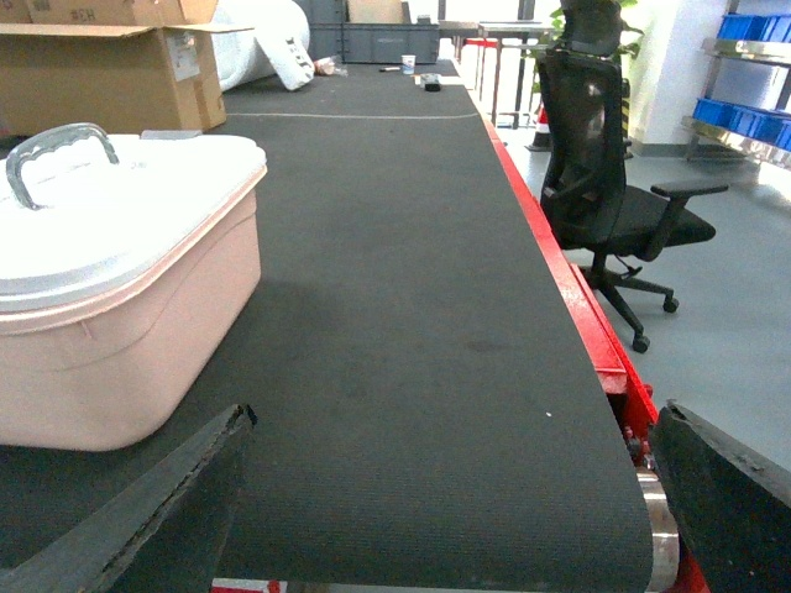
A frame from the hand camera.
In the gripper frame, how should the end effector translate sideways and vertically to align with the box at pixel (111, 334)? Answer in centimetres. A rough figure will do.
19 to the left; 9 down
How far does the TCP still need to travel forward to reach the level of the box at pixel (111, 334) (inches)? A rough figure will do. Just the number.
7
